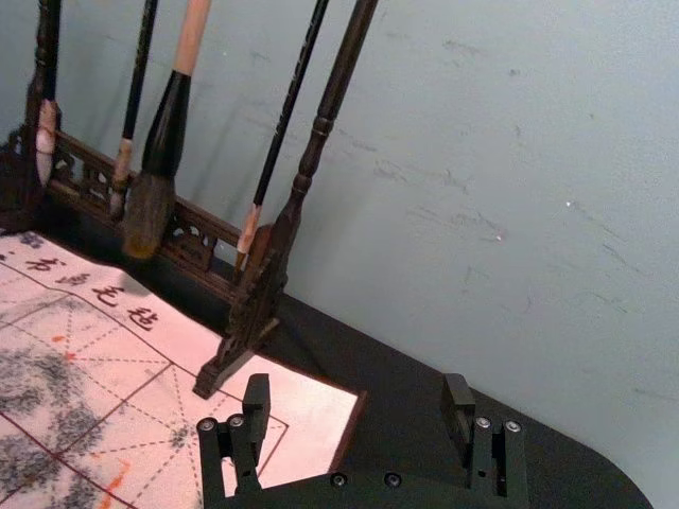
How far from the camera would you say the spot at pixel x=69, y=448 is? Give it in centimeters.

That's 23.5 centimeters.

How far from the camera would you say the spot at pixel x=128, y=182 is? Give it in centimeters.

That's 33.9 centimeters.

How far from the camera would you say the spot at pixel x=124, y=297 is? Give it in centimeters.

That's 35.0 centimeters.

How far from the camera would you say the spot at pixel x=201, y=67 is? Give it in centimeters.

That's 42.2 centimeters.

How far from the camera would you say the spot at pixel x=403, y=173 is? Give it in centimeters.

That's 38.9 centimeters.

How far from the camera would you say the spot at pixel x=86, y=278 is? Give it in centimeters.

That's 35.7 centimeters.

